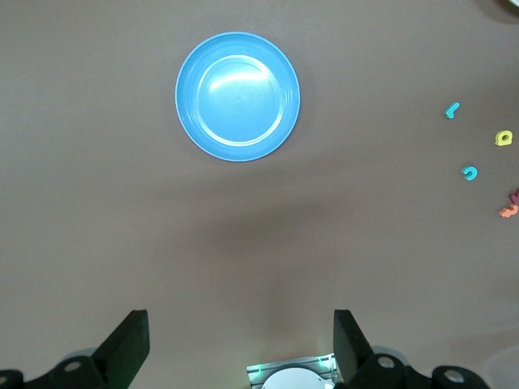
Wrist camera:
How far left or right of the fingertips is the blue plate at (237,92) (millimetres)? left by 31
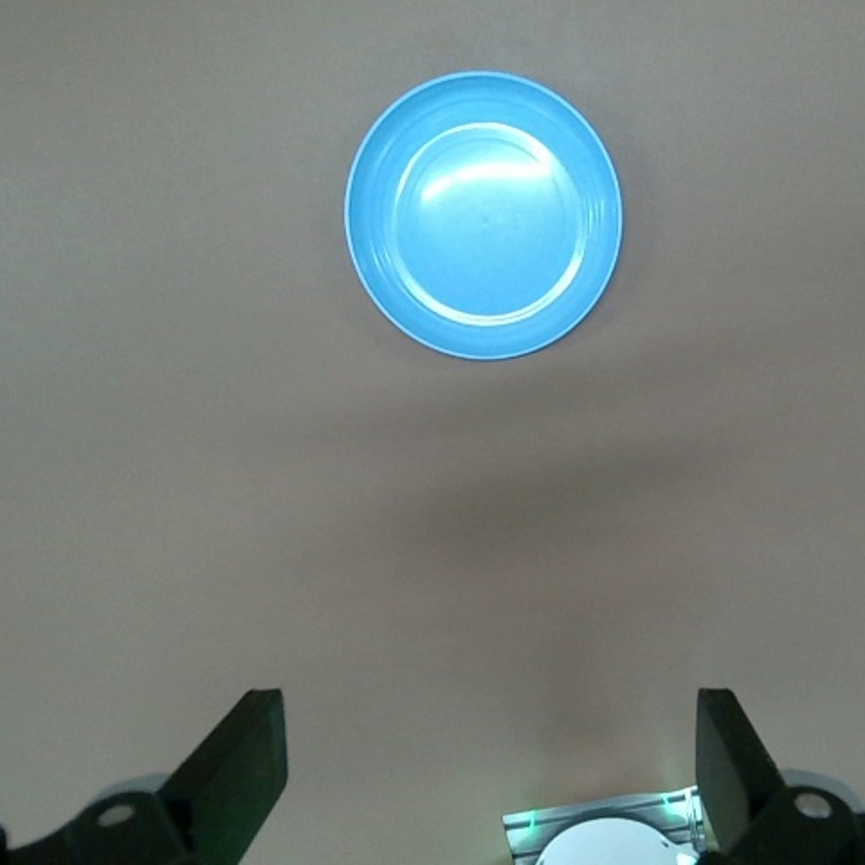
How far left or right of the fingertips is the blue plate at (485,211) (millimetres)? left by 28
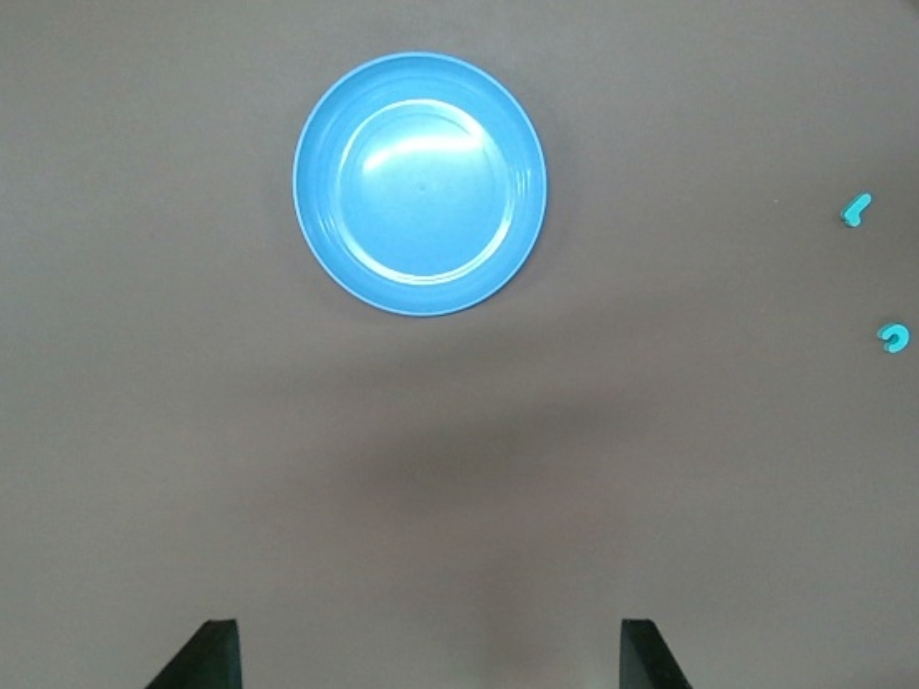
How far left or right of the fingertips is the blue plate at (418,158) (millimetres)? left by 34
